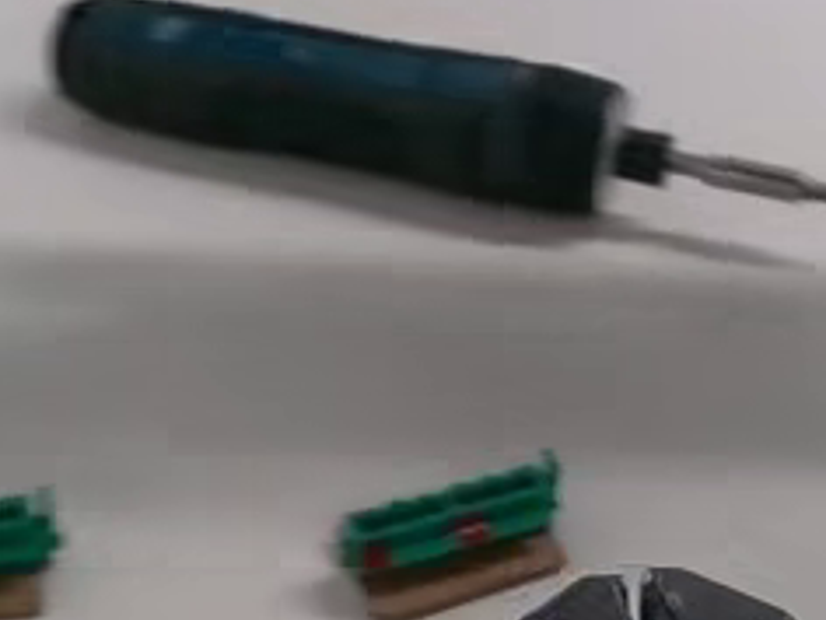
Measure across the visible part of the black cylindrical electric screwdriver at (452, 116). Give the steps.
Physical size ~ 3.7 cm
Opposite edges: (439, 188), (465, 53)
Size in pixels = sqrt((465 - 439)**2 + (188 - 53)**2) = 137 px
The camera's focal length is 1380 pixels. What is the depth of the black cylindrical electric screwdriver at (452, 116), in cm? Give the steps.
Depth = focal length * physical size / size in pixels = 1380 * 3.7 / 137 = 37.3 cm
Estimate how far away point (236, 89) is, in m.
0.389
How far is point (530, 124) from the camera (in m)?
0.368
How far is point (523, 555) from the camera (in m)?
0.282
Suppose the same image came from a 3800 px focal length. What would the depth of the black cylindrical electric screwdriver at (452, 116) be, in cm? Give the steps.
Depth = focal length * physical size / size in pixels = 3800 * 3.7 / 137 = 102.6 cm
